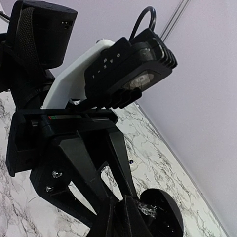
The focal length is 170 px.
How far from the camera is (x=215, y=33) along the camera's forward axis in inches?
22.75

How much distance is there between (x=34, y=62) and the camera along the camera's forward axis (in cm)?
13.7

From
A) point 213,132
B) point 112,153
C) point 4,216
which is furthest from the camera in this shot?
point 213,132

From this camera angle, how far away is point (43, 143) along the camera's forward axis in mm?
101

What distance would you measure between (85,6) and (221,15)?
2.216 ft

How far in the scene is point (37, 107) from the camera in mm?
135

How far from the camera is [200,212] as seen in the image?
20.61 inches

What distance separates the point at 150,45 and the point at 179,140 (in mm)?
718

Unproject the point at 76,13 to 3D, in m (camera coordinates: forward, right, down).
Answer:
(0.135, -0.039, -0.099)

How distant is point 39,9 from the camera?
0.11 metres

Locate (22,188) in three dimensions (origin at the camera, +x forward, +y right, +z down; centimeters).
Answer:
(33.9, -23.0, 16.9)

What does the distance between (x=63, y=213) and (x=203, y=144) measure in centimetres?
57.6

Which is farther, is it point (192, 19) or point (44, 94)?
point (192, 19)

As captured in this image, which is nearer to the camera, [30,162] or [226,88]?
[30,162]

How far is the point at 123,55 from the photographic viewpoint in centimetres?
8.1

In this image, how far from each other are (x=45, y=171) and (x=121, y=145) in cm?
6.3

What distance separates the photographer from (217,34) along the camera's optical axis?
22.49 inches
